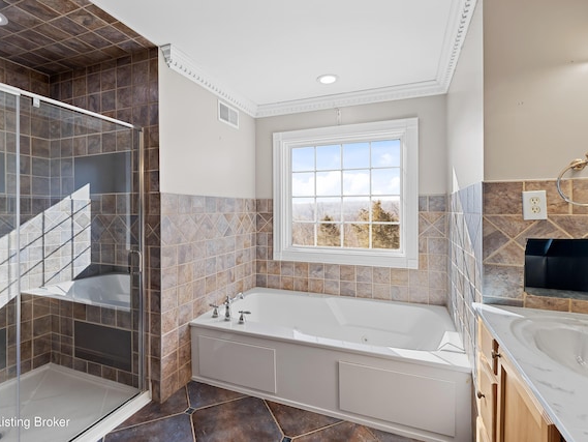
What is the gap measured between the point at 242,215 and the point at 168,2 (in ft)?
5.90

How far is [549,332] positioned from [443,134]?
189 cm

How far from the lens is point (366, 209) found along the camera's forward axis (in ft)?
9.94

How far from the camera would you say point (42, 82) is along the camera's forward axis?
7.71 feet

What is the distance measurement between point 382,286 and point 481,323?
54.5 inches

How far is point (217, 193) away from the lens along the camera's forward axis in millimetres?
2628

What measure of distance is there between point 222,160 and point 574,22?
7.47 feet

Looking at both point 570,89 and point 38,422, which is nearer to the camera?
point 570,89

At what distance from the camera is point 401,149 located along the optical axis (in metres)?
2.86

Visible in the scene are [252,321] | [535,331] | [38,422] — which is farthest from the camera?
[252,321]

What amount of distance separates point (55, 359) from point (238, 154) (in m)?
2.15

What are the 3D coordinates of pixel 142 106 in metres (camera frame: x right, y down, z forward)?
(-1.04, -0.78, 2.07)

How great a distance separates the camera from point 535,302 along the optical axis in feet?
4.51

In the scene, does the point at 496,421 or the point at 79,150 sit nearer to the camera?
the point at 496,421

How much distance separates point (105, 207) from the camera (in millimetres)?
2050

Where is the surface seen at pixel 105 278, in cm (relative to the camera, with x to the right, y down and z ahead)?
(-133, 41, 212)

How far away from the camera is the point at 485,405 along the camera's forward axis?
1362mm

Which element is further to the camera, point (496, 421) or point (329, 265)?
point (329, 265)

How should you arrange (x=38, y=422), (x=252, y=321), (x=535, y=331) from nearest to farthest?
(x=535, y=331) → (x=38, y=422) → (x=252, y=321)

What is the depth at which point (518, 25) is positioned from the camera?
4.43 feet

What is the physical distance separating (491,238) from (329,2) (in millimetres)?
1427

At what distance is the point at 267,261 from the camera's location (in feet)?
10.6

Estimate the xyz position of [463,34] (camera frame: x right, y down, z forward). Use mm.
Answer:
(972, -1071, 1807)
